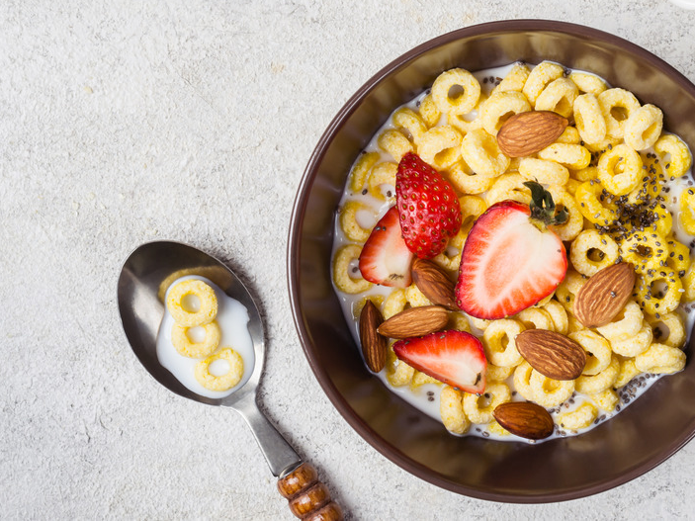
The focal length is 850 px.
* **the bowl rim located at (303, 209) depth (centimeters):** 26.7
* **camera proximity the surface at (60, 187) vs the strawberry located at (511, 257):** strawberry located at (511, 257)
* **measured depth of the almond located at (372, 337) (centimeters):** 28.4
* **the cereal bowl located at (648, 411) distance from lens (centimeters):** 28.7
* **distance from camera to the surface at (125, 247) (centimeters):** 30.5
